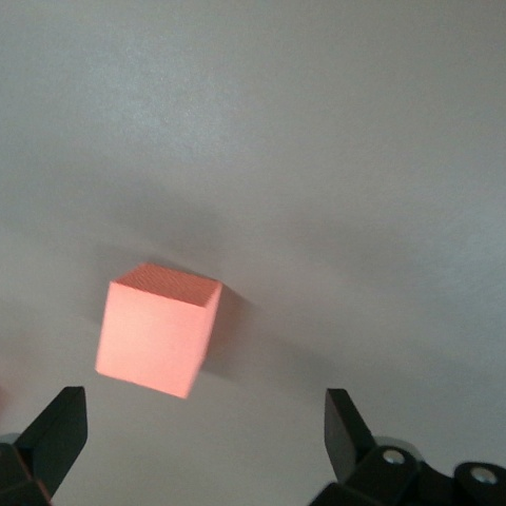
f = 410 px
**What lateral offset separates the pink block at (x=160, y=308) from the gripper's fingertips? Round it.**
left by 0.03 m

**find the forward offset of the pink block at (x=160, y=308) from the fingertips along the gripper's axis
Round it.**
0.08 m

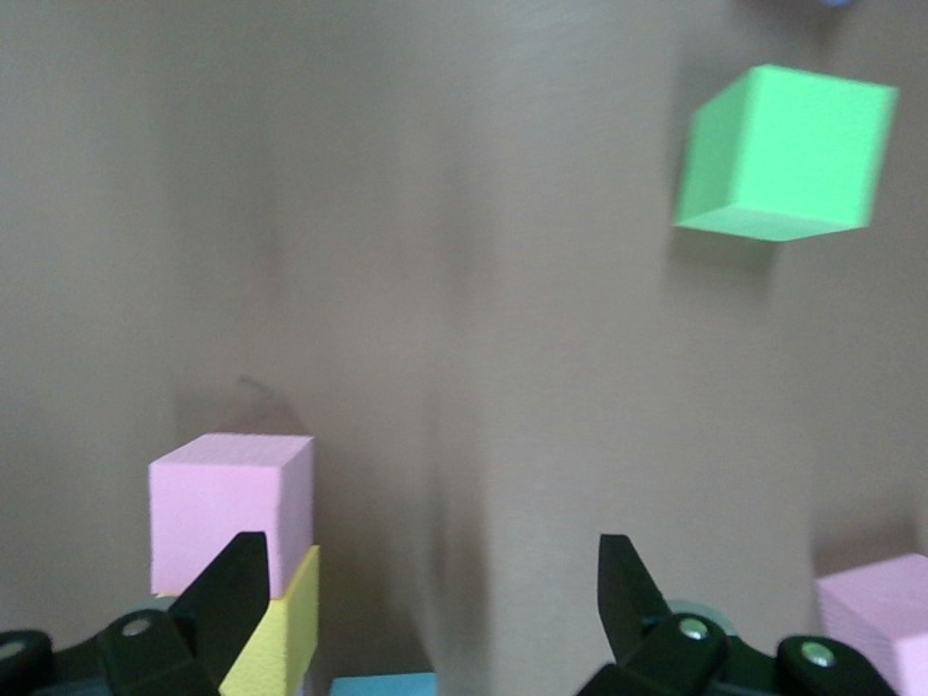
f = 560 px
**What lateral offset separates the green block at (x=788, y=145) from the gripper's fingertips? Round it.**
right by 0.15 m

**find the forward offset of the pink block at (x=226, y=485) from the fingertips along the gripper's axis
Round it.**
0.08 m

